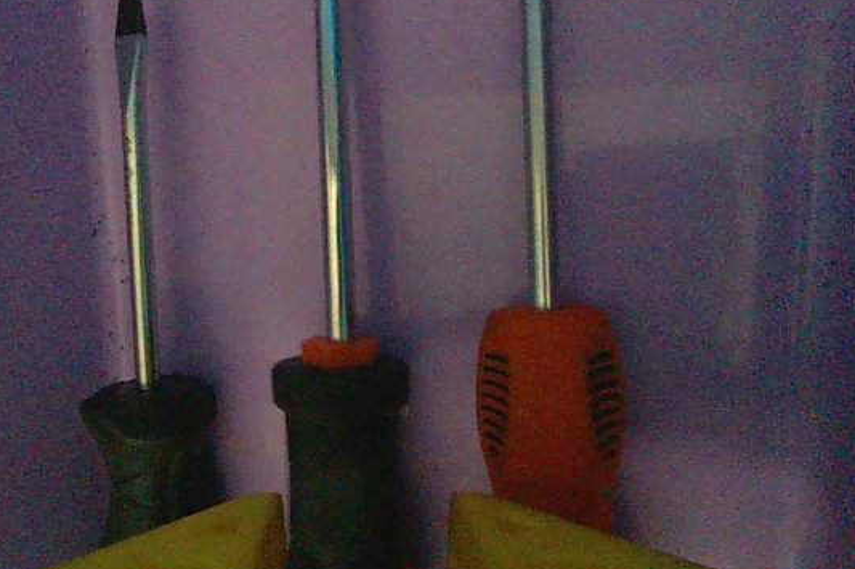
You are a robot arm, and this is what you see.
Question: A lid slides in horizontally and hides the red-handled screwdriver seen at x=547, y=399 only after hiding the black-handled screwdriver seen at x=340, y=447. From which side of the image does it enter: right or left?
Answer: left

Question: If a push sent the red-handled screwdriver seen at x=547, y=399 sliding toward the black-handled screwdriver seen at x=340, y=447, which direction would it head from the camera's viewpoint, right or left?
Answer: left

